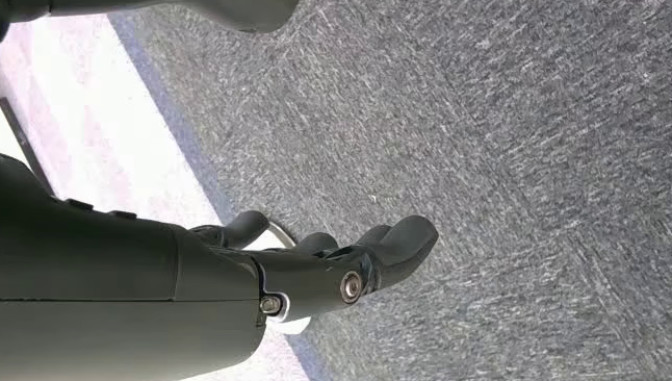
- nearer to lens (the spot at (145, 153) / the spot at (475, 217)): the spot at (475, 217)
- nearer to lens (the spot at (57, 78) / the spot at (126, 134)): the spot at (126, 134)
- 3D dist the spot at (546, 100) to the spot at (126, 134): 1.2 m
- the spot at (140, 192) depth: 1.5 m
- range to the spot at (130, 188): 1.5 m
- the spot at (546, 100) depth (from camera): 0.6 m
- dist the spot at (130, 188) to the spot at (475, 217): 1.2 m
